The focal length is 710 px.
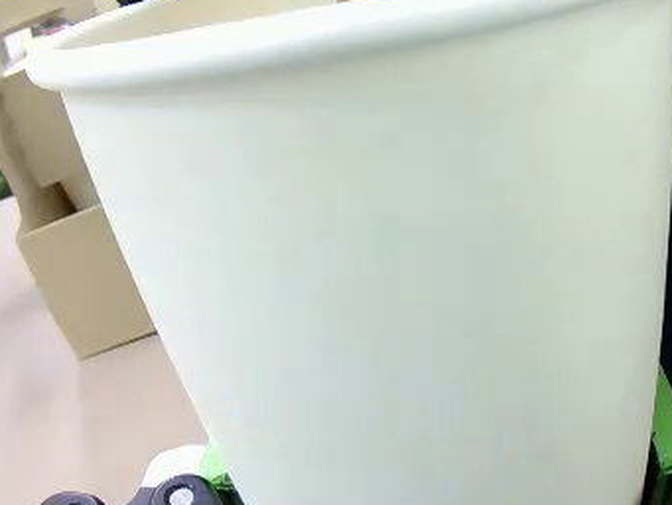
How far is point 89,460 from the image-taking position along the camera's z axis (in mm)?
353

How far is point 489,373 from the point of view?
0.228ft

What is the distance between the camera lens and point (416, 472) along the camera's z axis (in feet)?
0.249

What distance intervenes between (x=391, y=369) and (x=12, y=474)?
360 mm

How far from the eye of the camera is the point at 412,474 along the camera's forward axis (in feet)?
0.250

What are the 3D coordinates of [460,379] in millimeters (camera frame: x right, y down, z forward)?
(12, 13, 69)

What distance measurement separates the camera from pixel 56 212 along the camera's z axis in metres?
0.500

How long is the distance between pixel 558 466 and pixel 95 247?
0.376m

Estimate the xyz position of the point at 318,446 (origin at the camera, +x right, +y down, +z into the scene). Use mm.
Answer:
(-2, 21, 77)

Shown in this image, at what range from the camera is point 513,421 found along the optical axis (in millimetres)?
73

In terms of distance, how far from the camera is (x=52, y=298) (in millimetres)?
424

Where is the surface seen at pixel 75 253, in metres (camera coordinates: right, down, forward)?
(-0.157, 0.002, 0.414)

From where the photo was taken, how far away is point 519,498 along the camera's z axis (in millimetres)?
79

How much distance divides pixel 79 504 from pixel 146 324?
0.354 m

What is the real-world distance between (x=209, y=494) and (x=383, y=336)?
5.0 cm

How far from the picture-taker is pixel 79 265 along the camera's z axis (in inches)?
16.42
